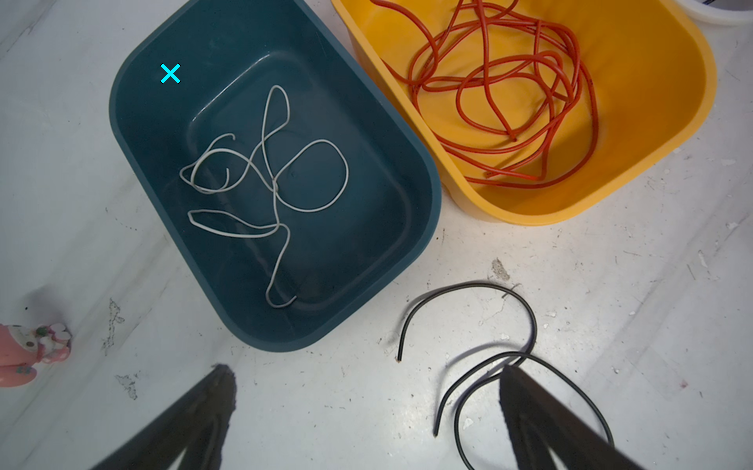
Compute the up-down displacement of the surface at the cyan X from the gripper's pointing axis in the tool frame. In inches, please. 3.9 up
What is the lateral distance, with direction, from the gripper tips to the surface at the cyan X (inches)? 6.4 left
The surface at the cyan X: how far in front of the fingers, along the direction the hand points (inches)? 7.6
